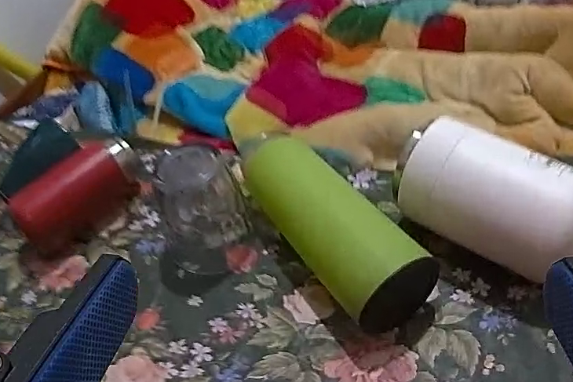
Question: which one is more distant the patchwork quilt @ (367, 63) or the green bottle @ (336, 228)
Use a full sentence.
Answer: Of the patchwork quilt @ (367, 63) and the green bottle @ (336, 228), the one with the larger depth is the patchwork quilt.

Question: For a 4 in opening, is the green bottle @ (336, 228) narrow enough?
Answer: Yes

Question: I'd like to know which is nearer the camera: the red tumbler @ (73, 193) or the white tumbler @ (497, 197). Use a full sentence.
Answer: For the red tumbler @ (73, 193) versus the white tumbler @ (497, 197), closer to the camera is the white tumbler.

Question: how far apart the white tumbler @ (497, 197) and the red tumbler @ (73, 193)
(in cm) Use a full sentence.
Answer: distance from the white tumbler @ (497, 197) to the red tumbler @ (73, 193) is roughly 34.0 cm

